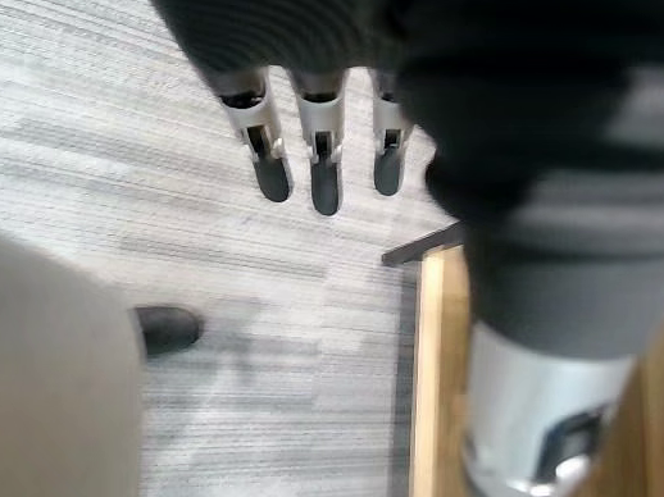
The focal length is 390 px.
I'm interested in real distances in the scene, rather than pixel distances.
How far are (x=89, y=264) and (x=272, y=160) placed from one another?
452 millimetres

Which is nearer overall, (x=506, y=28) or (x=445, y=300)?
(x=506, y=28)

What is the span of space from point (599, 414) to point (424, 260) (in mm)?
496

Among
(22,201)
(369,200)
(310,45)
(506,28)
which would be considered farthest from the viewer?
(369,200)

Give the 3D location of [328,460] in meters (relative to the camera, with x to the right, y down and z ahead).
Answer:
(-0.004, 0.322, 0.577)

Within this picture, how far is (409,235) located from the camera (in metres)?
0.706

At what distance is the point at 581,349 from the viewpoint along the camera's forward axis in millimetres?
56

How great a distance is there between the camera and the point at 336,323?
2.032 ft

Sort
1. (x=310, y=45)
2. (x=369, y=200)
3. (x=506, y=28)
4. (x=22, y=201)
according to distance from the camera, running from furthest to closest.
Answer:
1. (x=369, y=200)
2. (x=22, y=201)
3. (x=310, y=45)
4. (x=506, y=28)

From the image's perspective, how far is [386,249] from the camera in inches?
26.83

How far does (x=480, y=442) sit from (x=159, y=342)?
1.549 feet

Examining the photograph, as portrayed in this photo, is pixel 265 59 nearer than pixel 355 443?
Yes

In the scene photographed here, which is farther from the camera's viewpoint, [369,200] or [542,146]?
[369,200]

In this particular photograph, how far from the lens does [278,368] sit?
57.2cm

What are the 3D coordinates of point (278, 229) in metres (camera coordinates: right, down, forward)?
(-0.082, -0.029, 0.608)

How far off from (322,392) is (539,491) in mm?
535

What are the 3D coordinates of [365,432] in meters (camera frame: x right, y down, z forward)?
(0.055, 0.294, 0.608)

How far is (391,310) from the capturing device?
26.12 inches

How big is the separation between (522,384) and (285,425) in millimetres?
565

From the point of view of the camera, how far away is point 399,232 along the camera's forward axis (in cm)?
69.7

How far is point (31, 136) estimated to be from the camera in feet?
1.650

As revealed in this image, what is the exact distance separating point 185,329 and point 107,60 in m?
0.385

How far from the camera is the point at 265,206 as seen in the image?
60.6 centimetres
